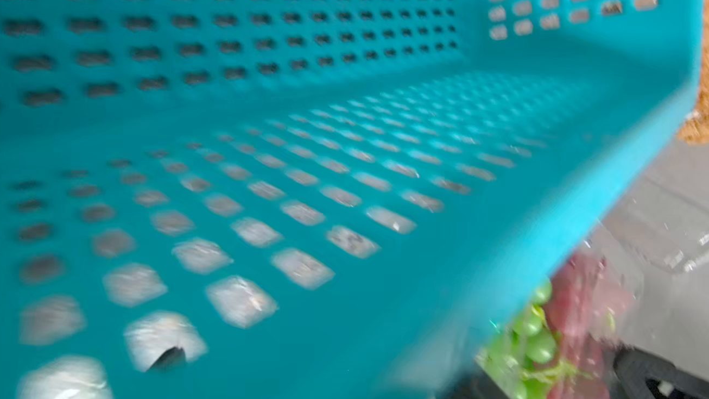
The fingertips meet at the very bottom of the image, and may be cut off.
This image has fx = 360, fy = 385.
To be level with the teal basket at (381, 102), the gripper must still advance 0.101 m.
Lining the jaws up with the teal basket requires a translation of 0.032 m right and 0.038 m up.
